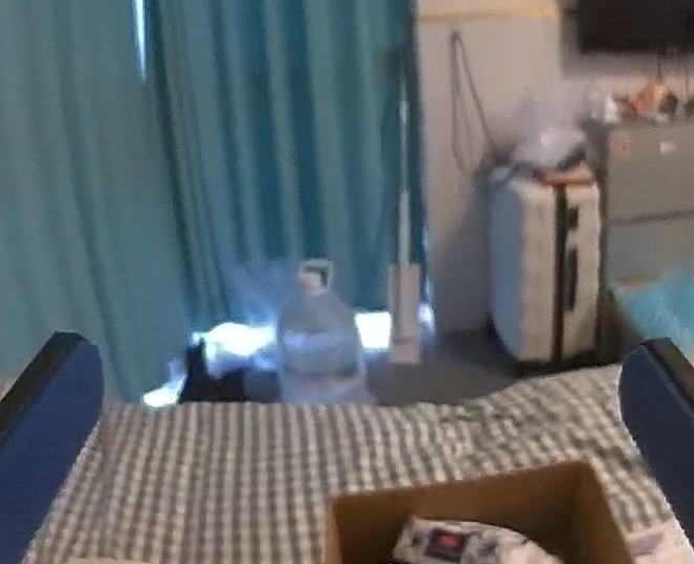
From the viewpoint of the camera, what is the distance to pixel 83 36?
5.105 ft

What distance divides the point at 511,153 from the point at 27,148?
1.552 metres

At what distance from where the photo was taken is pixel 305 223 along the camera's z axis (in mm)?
2351

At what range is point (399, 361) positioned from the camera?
7.355 feet

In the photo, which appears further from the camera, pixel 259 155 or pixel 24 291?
pixel 259 155

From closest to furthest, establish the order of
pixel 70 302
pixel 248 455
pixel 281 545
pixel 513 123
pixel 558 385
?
pixel 281 545 < pixel 248 455 < pixel 558 385 < pixel 70 302 < pixel 513 123

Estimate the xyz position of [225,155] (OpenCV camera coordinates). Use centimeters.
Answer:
(-43.3, -44.5, 226.3)

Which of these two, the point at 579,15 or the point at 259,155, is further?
the point at 259,155

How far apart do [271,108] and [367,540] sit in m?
1.902

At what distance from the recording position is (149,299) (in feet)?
6.554

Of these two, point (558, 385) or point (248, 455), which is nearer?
point (248, 455)

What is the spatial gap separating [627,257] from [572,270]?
7.47 inches

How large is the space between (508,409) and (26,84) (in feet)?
3.960

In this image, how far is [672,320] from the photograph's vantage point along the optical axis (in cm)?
159.6

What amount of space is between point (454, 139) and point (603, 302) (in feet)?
2.496

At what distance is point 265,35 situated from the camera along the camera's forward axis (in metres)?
2.110

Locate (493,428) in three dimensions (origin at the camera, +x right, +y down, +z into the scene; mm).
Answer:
(167, 174, 731)

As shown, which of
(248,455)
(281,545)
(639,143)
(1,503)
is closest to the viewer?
(1,503)

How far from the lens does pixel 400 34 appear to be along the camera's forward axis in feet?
6.969

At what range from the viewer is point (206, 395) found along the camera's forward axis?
1.998m

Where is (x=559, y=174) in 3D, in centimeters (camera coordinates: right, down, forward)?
(63.4, -30.7, 184.9)

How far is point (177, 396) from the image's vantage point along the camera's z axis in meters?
1.999

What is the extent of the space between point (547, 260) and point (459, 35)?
2.701 ft
